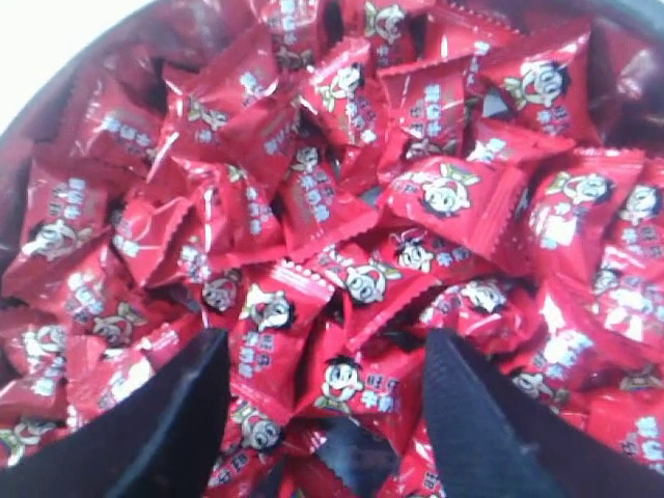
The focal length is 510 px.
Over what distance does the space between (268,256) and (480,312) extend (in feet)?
0.197

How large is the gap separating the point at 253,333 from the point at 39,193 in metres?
0.076

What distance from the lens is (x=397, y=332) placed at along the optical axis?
142mm

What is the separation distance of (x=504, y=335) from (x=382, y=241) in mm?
44

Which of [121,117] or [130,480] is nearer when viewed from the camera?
[130,480]

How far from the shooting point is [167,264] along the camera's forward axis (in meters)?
0.149

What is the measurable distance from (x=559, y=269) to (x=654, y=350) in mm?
28

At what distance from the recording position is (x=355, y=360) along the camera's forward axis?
0.138 meters

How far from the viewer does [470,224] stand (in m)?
0.129

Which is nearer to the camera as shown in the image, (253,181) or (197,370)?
(197,370)

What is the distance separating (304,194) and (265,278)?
27 millimetres

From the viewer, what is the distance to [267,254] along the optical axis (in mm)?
148

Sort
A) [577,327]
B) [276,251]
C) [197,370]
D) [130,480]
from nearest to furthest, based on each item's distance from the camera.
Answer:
1. [130,480]
2. [197,370]
3. [577,327]
4. [276,251]

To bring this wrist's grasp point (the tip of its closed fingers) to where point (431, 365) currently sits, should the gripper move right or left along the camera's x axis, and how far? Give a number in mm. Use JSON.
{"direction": "right", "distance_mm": 22}

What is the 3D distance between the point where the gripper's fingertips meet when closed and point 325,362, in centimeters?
2.0

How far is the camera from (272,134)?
138 mm

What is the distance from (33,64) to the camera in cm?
19.7

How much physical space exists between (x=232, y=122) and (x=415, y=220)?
54 mm

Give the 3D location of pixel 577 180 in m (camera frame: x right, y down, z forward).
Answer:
(0.069, -0.013, 0.144)

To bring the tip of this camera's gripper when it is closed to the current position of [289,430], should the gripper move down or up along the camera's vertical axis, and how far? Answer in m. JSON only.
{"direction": "down", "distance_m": 0.024}

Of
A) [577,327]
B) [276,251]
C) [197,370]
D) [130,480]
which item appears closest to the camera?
[130,480]

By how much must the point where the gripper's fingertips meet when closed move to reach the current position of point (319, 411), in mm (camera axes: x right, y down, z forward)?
(-2, 18, 18)

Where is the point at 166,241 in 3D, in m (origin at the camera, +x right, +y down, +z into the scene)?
(-0.047, 0.004, 0.146)

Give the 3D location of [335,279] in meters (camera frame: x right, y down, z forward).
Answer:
(0.001, 0.014, 0.138)

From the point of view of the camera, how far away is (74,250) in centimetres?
14.9

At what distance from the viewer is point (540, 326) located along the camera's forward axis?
133 millimetres
